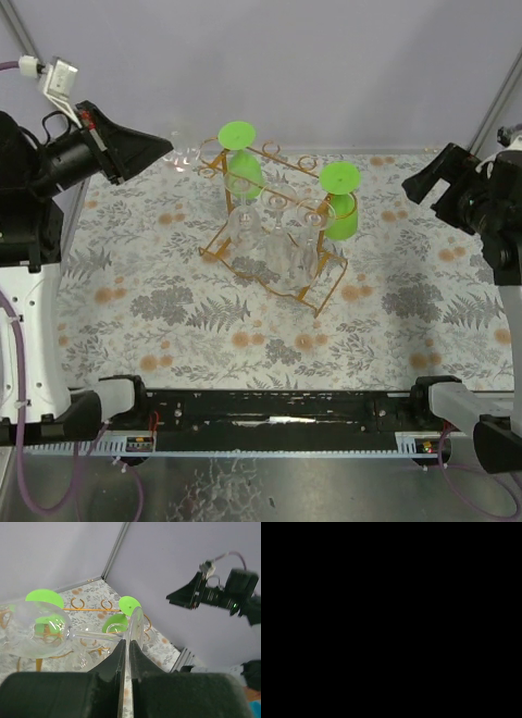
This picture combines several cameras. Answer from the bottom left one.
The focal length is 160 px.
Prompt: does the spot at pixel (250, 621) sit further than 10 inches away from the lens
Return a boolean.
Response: True

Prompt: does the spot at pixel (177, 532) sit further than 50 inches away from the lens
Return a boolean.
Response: False

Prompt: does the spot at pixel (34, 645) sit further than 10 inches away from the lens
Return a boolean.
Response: False

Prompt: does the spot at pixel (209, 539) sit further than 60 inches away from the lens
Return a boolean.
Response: False

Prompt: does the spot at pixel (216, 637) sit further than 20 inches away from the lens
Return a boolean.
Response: True

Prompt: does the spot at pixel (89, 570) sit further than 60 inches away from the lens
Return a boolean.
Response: False

